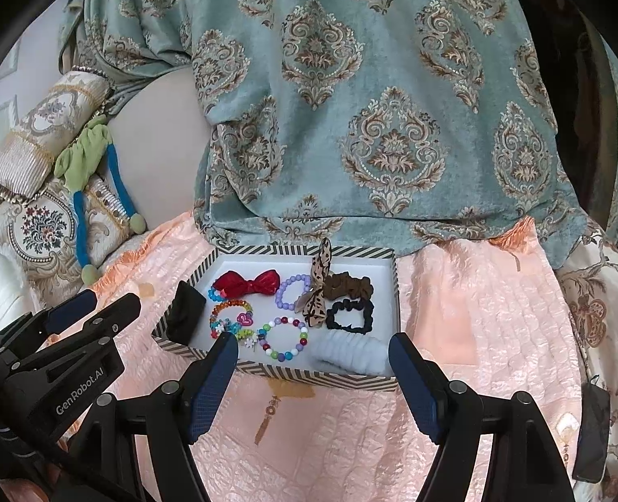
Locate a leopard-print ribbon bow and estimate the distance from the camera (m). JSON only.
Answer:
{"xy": [318, 288], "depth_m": 0.357}

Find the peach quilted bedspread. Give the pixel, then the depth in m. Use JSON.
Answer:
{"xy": [348, 438], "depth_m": 0.192}

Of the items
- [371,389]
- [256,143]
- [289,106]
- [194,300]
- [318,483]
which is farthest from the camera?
[256,143]

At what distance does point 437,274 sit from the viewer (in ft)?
1.129

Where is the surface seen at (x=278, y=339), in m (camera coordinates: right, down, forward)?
(-0.041, 0.116, 0.310)

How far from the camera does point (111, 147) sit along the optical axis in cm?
64.5

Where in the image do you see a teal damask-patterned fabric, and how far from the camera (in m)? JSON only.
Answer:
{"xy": [388, 106], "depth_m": 0.424}

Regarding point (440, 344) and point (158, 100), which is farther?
point (158, 100)

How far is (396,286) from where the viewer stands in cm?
32.4

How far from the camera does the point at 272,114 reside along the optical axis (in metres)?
0.508

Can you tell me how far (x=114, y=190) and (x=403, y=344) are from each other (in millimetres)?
1006

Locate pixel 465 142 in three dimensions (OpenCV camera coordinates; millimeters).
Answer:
(289, -211, 368)

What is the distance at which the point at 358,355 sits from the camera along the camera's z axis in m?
0.240

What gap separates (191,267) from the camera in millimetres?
454

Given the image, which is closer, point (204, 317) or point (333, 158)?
point (204, 317)

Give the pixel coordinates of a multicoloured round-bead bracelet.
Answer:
(285, 337)

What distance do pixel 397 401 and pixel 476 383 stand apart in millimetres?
101

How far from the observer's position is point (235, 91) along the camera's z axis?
470mm

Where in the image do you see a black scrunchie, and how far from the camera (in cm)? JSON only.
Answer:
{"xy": [350, 315], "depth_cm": 33.0}

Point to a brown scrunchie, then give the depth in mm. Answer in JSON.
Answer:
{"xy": [348, 286], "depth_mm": 348}

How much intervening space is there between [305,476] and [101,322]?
215 millimetres

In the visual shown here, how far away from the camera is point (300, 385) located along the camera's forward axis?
0.251 m

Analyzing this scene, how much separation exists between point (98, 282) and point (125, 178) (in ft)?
1.445
